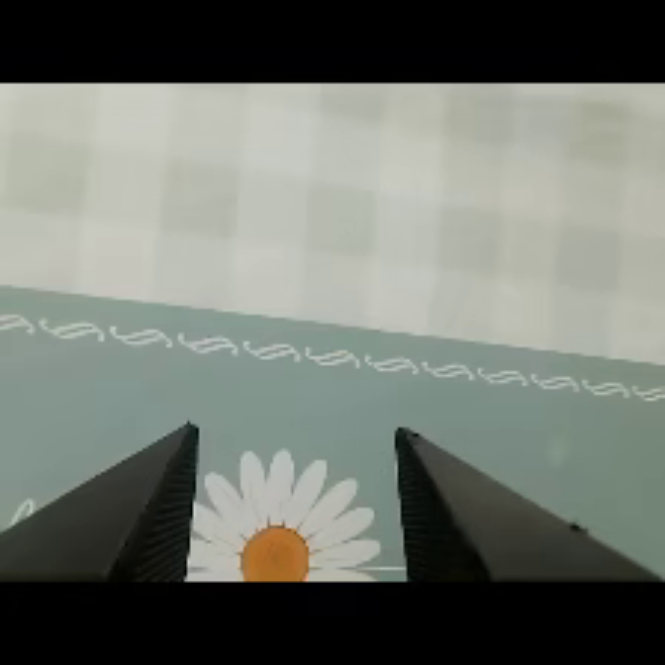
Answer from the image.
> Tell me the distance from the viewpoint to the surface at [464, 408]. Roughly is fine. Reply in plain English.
Its depth is about 415 mm.
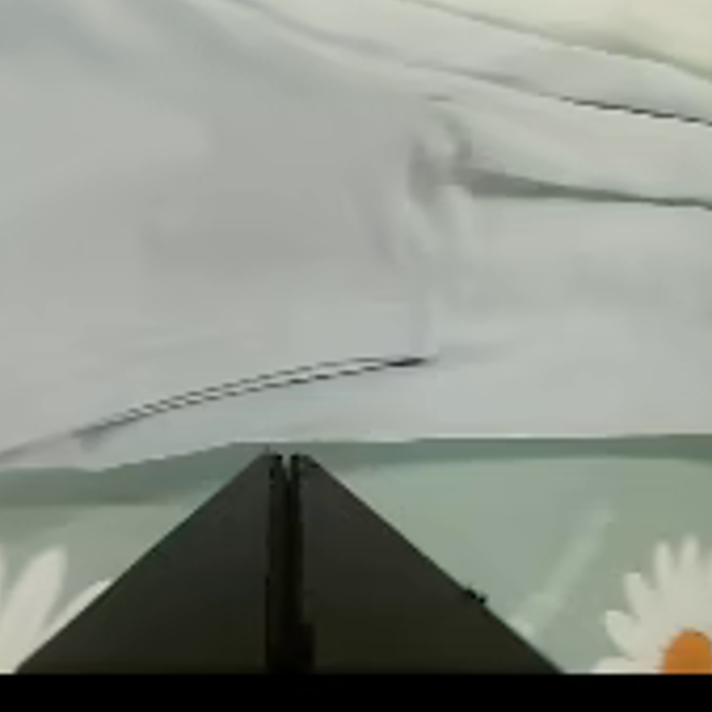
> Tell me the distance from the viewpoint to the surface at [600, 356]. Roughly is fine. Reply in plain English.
Its depth is about 439 mm.
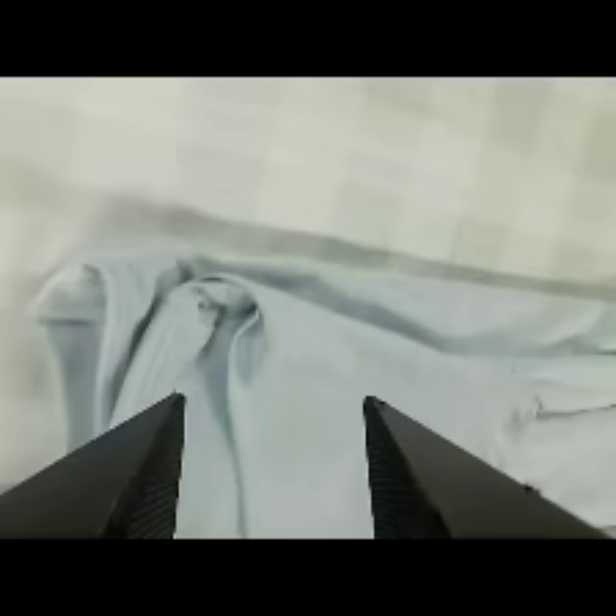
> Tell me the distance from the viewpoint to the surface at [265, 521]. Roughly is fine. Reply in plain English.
Its depth is about 344 mm.
